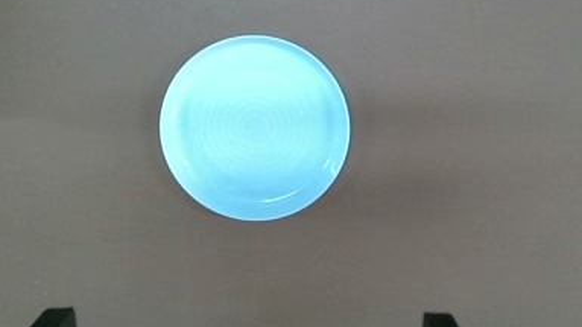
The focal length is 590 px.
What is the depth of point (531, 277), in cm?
62.3
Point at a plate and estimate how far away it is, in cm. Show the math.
Position in the image: (254, 122)
Endpoints: (160, 127), (348, 127)
Apparent span = 348 - 160 = 188 px
Real span ≈ 18.6 cm
Distance = focal length × real span / apparent span = 590 × 18.6 / 188 = 58.4 cm
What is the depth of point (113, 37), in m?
0.58
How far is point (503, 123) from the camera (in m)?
0.59
